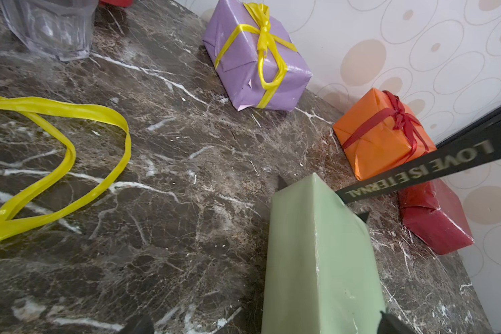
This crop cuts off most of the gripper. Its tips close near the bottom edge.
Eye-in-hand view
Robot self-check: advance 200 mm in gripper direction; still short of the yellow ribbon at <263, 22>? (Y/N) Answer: Y.
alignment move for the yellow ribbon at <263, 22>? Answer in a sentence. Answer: The move is 0 mm to the left and 158 mm up.
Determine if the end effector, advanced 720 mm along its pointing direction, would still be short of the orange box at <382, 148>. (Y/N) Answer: N.
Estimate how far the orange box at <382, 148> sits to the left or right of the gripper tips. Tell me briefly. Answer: Close to 225 mm to the right.
